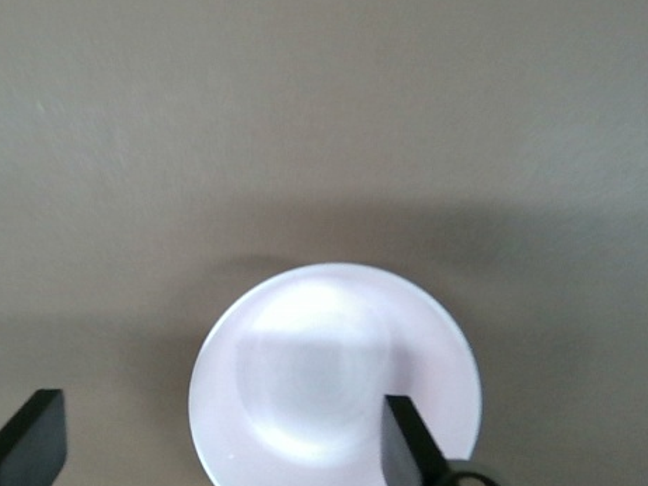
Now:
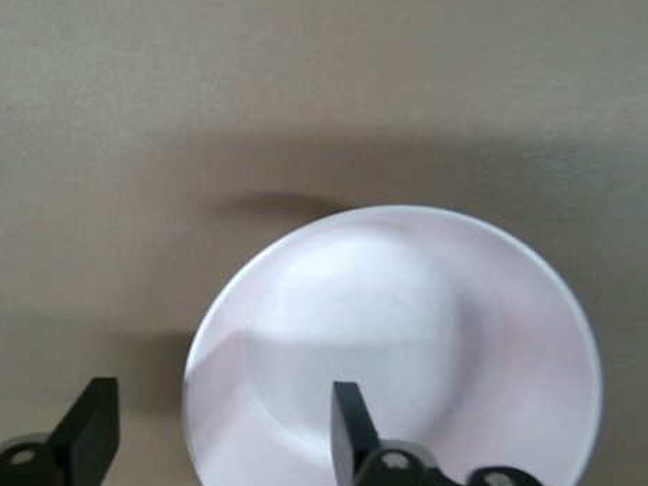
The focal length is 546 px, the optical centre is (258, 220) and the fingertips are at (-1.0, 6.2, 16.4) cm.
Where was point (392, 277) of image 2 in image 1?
[343, 317]
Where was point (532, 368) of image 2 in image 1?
[440, 389]
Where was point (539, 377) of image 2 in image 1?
[444, 395]
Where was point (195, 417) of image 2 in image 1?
[194, 412]
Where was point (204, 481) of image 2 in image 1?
[200, 458]
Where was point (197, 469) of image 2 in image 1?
[195, 448]
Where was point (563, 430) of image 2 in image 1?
[458, 430]
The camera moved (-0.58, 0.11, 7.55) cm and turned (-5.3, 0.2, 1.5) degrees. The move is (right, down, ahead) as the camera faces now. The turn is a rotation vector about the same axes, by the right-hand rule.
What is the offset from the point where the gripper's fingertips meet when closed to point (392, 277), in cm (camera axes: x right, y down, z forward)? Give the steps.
Match in image 1: (343, 317)
Lens distortion: small
Corrected for the turn = (343, 317) rotated by (5.3, -0.2, -1.5) degrees = (342, 263)
Shift in x = 342 - 392 = -50 px
Pixels from centre = 342 - 258 = 84 px
Depth = (focal length · move right - pixels from centre · move ahead) / shift = (546 · (-0.58) - 84 · 7.55) / (-50) = (-316.68 - 634.2) / (-50) = -950.88 / (-50) = 19.0 cm
Right of the camera = (x - centre x) · depth / focal length = (392 - 258) · 19.0 / 546 = 4.7 cm
Down from the camera = (y - centre y) · depth / focal length = (277 - 220) · 19.0 / 546 = 2.0 cm
Offset = (right, down, depth) - fingertips = (4.7, 2.0, 19.0) - (-1.0, 6.2, 16.4) = (5.7, -4.2, 2.6) cm
Between the fingers? no
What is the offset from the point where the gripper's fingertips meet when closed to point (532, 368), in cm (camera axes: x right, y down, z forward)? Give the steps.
Match in image 1: (440, 389)
Lens distortion: small
Corrected for the turn = (440, 389) rotated by (5.3, -0.2, -1.5) degrees = (437, 330)
Shift in x = 437 - 532 = -95 px
Pixels from centre = 437 - 258 = 179 px
Depth = (focal length · move right - pixels from centre · move ahead) / shift = (546 · (-0.58) - 179 · 7.55) / (-95) = (-316.68 - 1351.45) / (-95) = -1668.13 / (-95) = 17.6 cm
Right of the camera = (x - centre x) · depth / focal length = (532 - 258) · 17.6 / 546 = 8.8 cm
Down from the camera = (y - centre y) · depth / focal length = (368 - 220) · 17.6 / 546 = 4.8 cm
Offset = (right, down, depth) - fingertips = (8.8, 4.8, 17.6) - (-1.0, 6.2, 16.4) = (9.8, -1.4, 1.2) cm
Between the fingers? no
